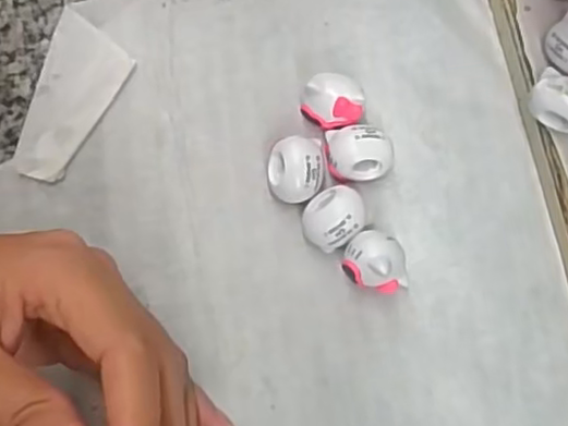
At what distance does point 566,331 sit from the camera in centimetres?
28.0

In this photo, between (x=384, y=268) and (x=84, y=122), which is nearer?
(x=384, y=268)

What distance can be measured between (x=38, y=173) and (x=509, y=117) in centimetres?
19.4

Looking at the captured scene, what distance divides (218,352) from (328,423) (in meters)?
0.049

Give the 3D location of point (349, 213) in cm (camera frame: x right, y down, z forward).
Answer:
(2.4, 0.0, 26.6)

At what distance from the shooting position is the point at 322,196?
27.3 cm

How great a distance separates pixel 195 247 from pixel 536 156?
145mm

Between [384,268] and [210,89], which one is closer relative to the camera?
[384,268]

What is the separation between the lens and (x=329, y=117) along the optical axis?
0.278m

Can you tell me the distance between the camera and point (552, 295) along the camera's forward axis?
0.923ft

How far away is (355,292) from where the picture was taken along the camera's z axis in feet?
0.925

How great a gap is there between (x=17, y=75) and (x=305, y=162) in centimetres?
12.7

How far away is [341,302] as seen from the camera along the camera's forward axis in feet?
0.922

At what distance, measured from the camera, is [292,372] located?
27.7 cm

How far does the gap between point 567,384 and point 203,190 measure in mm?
159

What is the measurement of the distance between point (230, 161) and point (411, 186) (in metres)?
0.074

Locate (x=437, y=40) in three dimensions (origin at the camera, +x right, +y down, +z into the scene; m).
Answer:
(0.066, -0.073, 0.294)

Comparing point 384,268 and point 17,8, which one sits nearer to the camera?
point 384,268

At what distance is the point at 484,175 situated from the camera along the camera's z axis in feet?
0.948

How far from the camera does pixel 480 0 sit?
0.301 metres

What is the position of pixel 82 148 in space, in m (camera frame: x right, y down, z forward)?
(-0.081, -0.026, 0.285)
